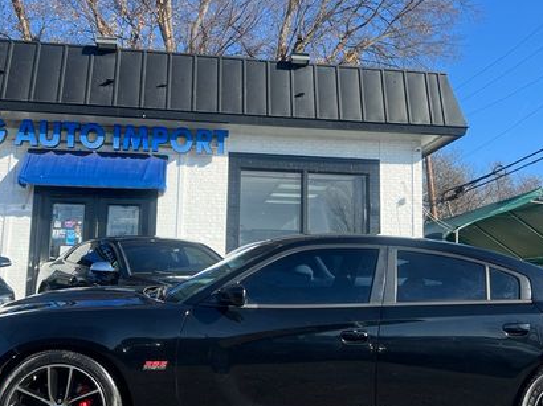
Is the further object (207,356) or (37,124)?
(37,124)

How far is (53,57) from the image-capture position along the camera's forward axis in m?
11.1

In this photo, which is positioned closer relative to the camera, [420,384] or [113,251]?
[420,384]

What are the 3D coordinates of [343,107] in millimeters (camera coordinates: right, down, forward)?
(1291, -1704, 11360)

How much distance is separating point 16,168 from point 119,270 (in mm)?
5044

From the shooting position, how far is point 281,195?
39.0 feet

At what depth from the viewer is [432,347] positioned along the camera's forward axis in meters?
3.95

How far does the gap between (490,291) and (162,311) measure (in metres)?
2.13

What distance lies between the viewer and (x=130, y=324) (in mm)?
3990

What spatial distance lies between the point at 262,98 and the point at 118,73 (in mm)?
2525

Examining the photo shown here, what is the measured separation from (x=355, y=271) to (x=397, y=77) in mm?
8248

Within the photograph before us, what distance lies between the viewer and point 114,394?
3911 mm

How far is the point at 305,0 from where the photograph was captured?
24.1 metres

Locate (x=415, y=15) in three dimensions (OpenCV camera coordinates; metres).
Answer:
(5.42, -7.10, 23.77)

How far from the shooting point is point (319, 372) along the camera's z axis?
3.91 meters

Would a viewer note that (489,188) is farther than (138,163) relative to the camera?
Yes

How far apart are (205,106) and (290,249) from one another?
7203 mm

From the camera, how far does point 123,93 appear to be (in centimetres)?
1102

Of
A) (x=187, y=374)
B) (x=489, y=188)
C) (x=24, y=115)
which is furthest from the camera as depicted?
(x=489, y=188)

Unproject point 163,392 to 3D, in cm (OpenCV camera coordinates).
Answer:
(-64, 112, 389)

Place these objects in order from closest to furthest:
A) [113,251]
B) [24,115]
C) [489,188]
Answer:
[113,251] → [24,115] → [489,188]

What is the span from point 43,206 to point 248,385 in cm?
838

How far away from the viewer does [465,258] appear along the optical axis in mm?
4288
